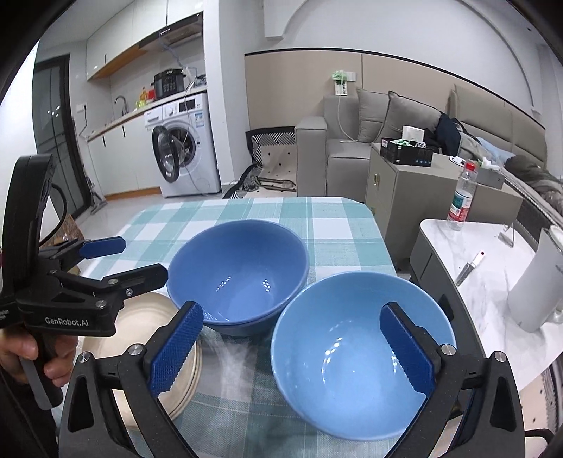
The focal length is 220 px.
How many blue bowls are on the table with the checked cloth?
There are two blue bowls on it.
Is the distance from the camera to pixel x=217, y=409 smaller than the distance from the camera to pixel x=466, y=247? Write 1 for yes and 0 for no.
1
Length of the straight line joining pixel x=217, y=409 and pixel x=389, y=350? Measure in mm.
206
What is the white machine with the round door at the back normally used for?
Washing clothes.
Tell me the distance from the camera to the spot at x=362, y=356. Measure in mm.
212
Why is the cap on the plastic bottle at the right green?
It's red, not green.
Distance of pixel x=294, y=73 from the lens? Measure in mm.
1444
